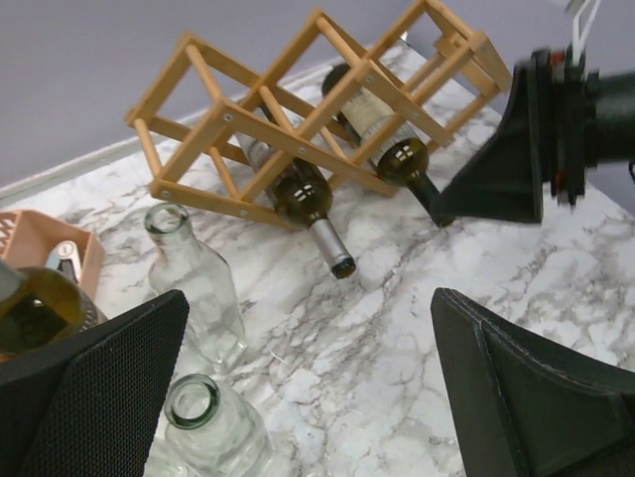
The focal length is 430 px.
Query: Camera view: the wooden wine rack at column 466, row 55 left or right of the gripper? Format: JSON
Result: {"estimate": "right"}
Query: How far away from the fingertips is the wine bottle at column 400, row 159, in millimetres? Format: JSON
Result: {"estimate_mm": 440}
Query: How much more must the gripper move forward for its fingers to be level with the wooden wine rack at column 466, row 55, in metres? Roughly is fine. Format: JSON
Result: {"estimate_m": 0.39}
